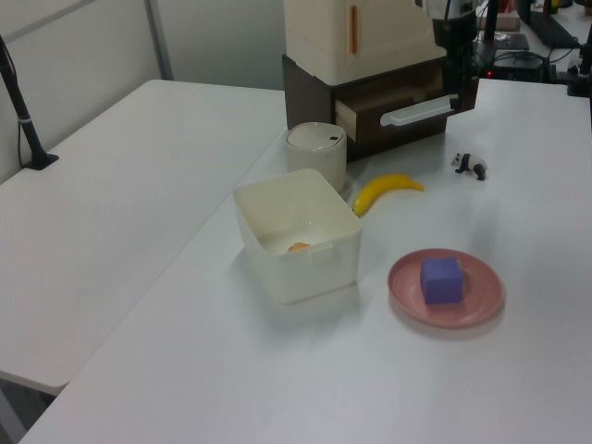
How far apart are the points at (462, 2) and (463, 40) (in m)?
0.069
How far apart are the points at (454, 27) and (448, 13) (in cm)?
3.0
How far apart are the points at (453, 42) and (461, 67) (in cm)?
5.5
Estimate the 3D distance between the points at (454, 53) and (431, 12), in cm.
8.2
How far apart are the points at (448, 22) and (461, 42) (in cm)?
4.1
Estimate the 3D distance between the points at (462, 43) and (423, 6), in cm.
9.8
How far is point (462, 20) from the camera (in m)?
0.964
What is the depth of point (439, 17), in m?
0.960
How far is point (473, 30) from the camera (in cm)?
98.0
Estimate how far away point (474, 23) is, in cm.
97.5
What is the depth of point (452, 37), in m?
0.980
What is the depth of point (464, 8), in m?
0.942
